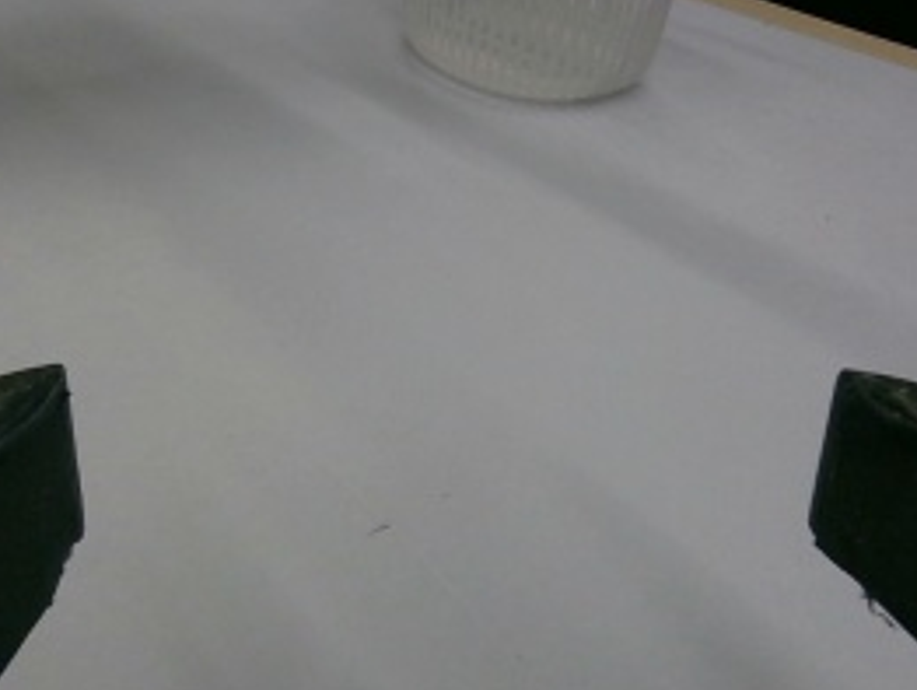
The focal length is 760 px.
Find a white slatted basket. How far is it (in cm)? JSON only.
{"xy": [537, 1], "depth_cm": 31.1}
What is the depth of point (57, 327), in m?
0.228
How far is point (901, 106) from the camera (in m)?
0.349
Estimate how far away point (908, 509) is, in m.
0.076
